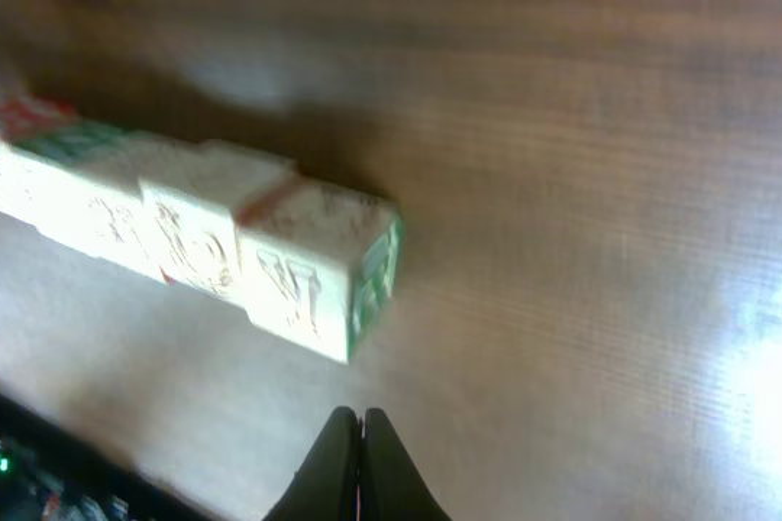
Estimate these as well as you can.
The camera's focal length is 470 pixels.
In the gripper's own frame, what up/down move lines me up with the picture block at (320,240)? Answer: Up: 1.2 in
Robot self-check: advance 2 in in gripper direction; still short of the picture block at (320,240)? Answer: No
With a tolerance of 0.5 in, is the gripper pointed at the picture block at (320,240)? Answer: No
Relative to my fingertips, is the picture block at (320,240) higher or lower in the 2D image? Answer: Higher
